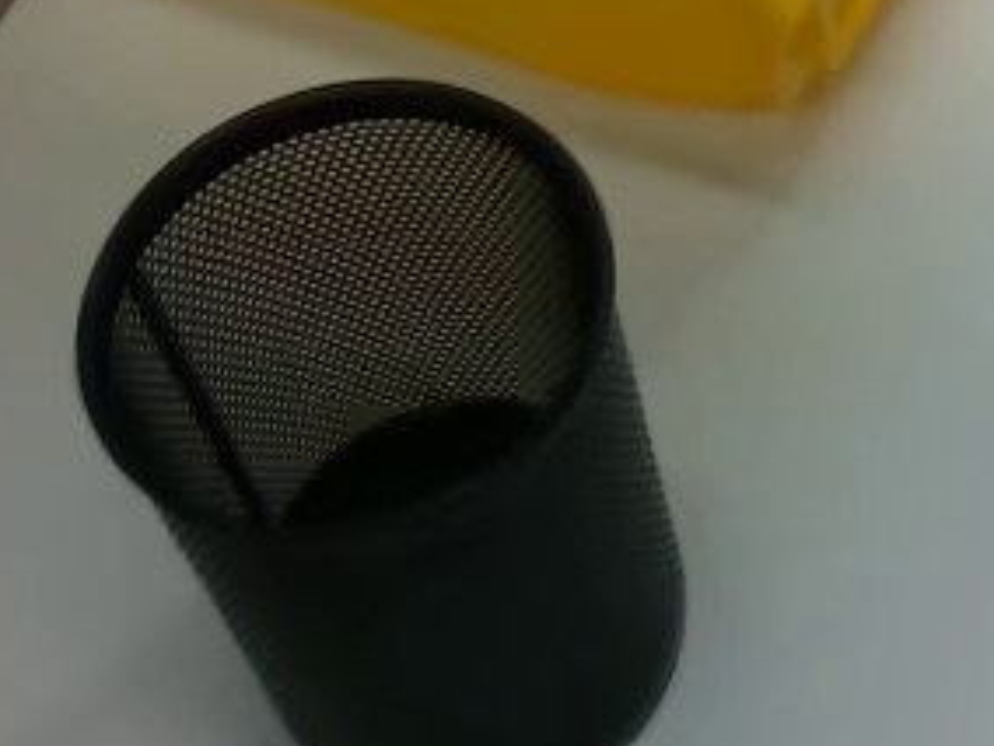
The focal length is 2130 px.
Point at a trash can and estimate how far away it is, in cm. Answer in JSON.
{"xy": [355, 365], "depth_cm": 40.2}
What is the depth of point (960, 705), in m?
0.37
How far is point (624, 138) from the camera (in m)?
0.46
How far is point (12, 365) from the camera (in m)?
0.46
